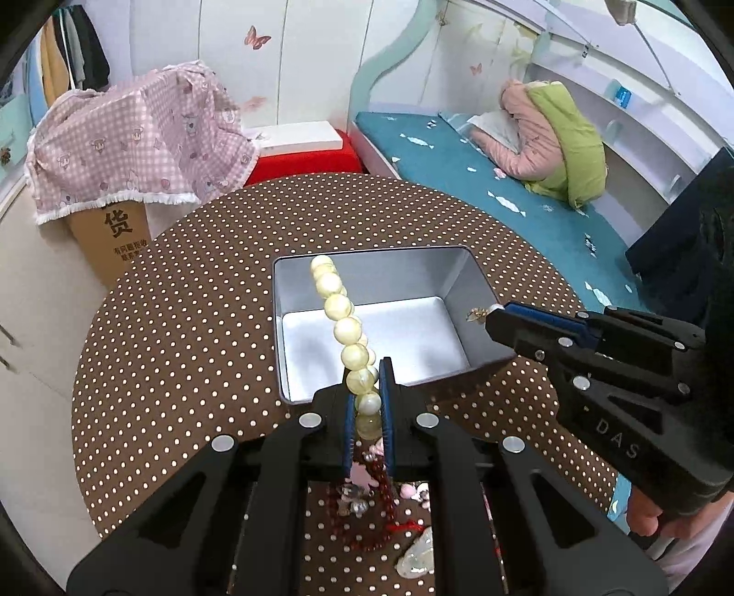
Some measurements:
How far away from the viewer does pixel column 355, row 485 sit? (Unit: mm) A rough figure will do.
Answer:
152 mm
Work out whether pixel column 564, row 306 or pixel column 472, row 463 is the more distant one.
Answer:
Pixel column 564, row 306
I want to know how far pixel column 269, row 346 is from the camera. (Unit: mm) A rough figure will do.
Answer:
208 mm
